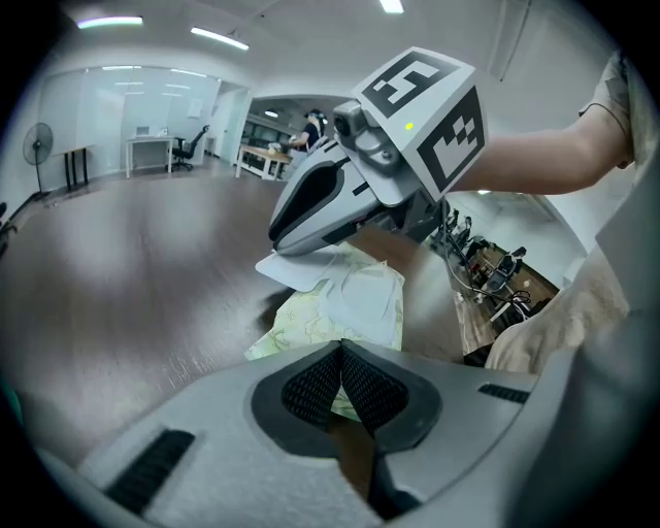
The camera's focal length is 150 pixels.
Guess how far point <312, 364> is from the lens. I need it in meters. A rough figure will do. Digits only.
0.07
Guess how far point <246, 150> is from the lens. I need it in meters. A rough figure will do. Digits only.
2.00
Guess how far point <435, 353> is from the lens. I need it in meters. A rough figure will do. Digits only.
0.18
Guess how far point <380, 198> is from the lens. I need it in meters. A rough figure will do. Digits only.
0.10
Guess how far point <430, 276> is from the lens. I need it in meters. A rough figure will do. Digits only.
0.40
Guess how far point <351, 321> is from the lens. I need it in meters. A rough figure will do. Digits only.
0.12
